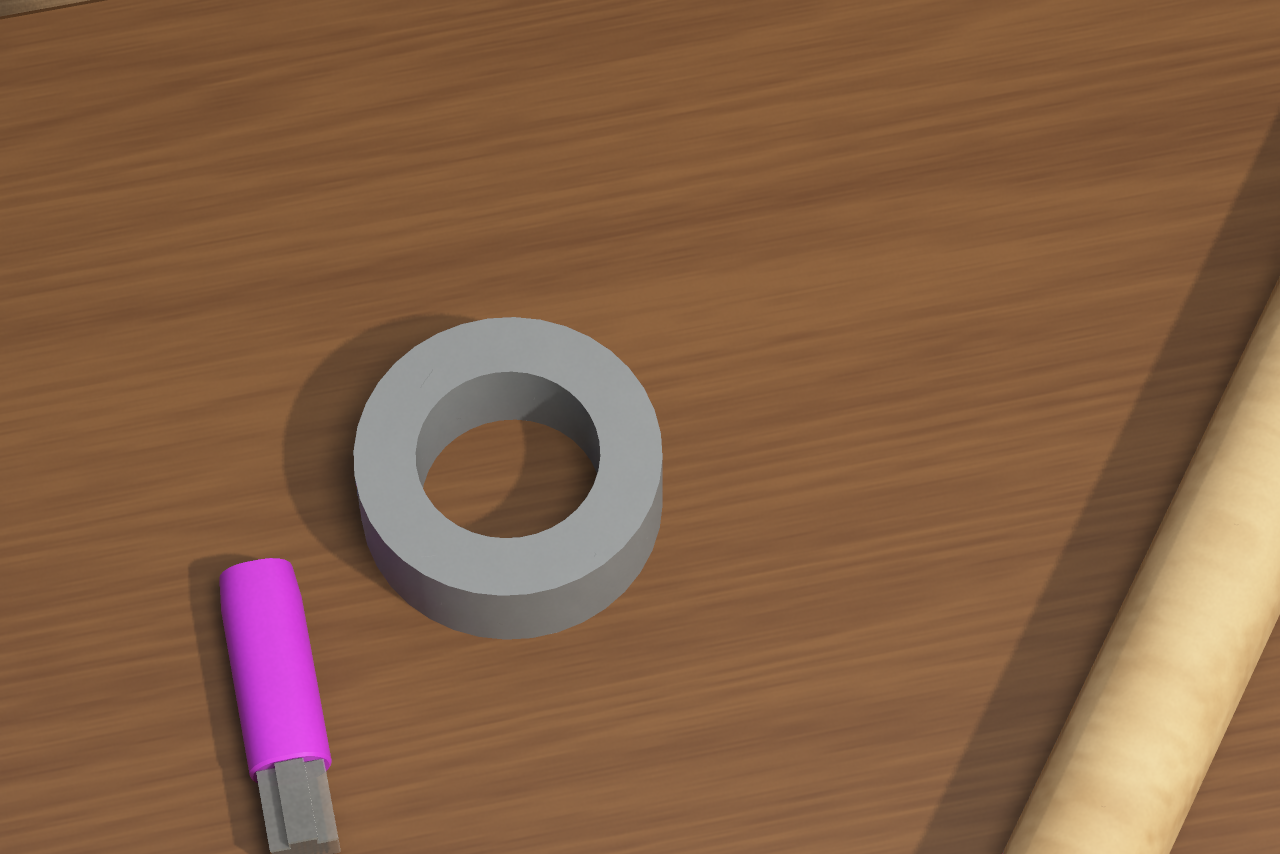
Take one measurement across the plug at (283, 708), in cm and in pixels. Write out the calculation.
Real size ~ 1.4 cm
Edges: (239, 716), (320, 702)
Apparent size = sqrt((320 - 239)**2 + (716 - 702)**2) = 82 px
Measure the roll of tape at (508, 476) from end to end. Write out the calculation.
Real size ~ 5.7 cm
Edges: (508, 317), (508, 638)
Apparent size = 638 - 317 = 321 px
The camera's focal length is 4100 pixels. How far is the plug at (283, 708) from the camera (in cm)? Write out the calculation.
Depth = focal length * real size / apparent size = 4100 * 1.4 / 82 = 70.0 cm
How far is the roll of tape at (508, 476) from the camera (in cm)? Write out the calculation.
Depth = focal length * real size / apparent size = 4100 * 5.7 / 321 = 72.8 cm
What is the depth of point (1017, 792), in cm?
70.2
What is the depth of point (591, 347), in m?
0.719
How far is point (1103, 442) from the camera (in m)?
0.731
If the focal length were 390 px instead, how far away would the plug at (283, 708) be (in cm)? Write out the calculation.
Depth = focal length * real size / apparent size = 390 * 1.4 / 82 = 6.7 cm
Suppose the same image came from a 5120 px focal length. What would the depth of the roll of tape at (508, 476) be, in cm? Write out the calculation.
Depth = focal length * real size / apparent size = 5120 * 5.7 / 321 = 90.9 cm
